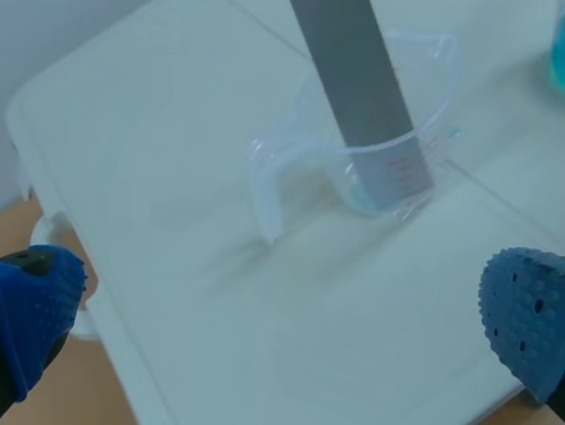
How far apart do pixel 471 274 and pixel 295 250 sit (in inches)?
4.40

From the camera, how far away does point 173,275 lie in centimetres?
35.7

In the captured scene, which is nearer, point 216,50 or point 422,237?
point 422,237

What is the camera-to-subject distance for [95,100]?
50.0 cm

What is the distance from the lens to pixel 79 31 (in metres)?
0.71

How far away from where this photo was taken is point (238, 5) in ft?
1.76

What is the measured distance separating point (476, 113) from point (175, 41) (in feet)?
1.00

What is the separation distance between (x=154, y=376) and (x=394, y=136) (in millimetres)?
221

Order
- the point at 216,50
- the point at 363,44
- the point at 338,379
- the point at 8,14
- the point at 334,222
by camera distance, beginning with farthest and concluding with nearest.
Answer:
the point at 8,14 > the point at 216,50 > the point at 334,222 > the point at 363,44 > the point at 338,379

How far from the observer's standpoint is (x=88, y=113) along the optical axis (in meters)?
0.49

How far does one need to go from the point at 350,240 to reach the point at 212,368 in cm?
12.5

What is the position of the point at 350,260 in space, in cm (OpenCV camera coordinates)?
(4.5, 3.2, 33.7)

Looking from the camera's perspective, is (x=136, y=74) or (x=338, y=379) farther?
(x=136, y=74)

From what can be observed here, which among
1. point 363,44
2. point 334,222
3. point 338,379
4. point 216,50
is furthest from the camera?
point 216,50

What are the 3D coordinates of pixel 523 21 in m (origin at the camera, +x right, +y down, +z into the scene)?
(0.192, -0.152, 0.432)

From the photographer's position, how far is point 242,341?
31.8 centimetres

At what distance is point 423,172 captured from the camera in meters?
0.34

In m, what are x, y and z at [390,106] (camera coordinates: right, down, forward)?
(0.068, -0.067, 0.334)

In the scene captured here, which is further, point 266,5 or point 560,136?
point 266,5

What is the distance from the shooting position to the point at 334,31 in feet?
1.05

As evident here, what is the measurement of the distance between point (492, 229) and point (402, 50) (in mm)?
127

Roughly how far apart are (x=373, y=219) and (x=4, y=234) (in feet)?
2.13

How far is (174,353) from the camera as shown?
32.0cm
